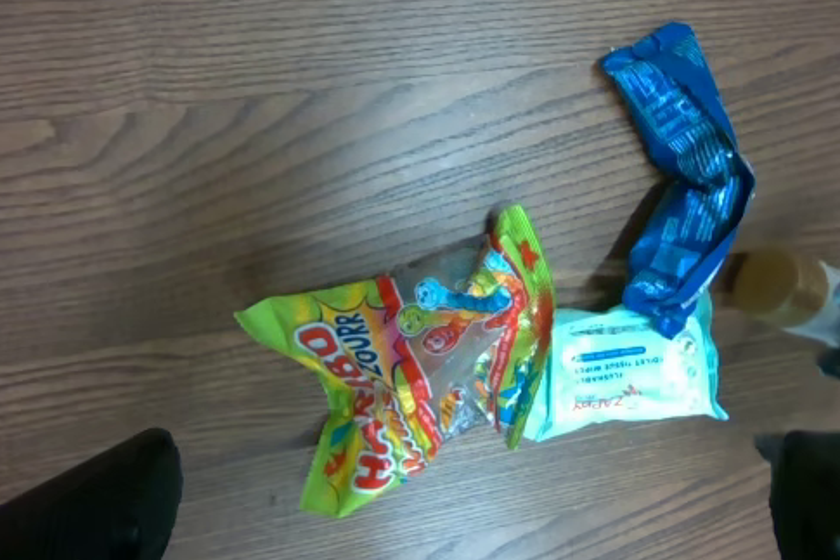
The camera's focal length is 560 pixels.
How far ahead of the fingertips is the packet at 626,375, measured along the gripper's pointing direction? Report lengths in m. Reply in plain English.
The packet at 626,375 is 0.198 m ahead.
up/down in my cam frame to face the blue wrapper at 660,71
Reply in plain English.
Up, in the image.
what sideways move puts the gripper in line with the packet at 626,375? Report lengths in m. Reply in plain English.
Looks like 0.093 m to the right.
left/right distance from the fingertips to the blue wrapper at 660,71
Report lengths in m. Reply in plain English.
0.108 m to the right.
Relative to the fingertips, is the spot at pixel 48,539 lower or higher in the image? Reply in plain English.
In the image, the spot at pixel 48,539 appears lower than the fingertips.
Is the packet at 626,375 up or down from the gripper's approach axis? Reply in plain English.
It's down.
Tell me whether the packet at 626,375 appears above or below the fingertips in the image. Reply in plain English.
The packet at 626,375 appears above the fingertips in the image.
